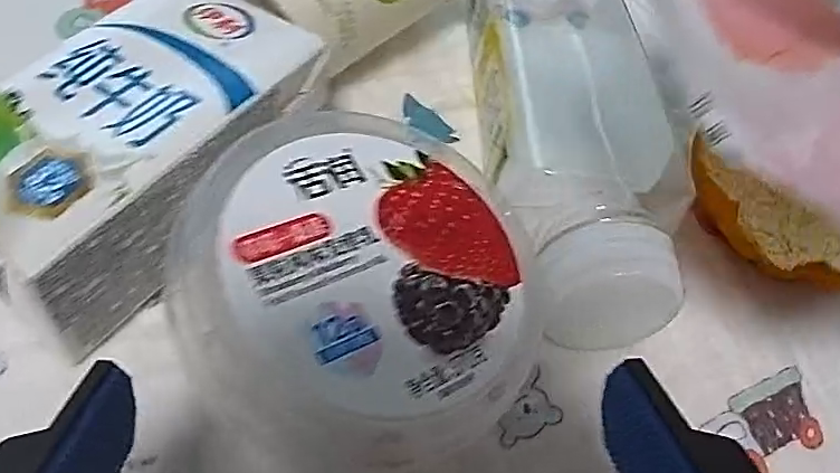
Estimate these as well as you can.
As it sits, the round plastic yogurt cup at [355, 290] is 46 millimetres tall.
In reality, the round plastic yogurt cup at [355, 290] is 82 millimetres wide.
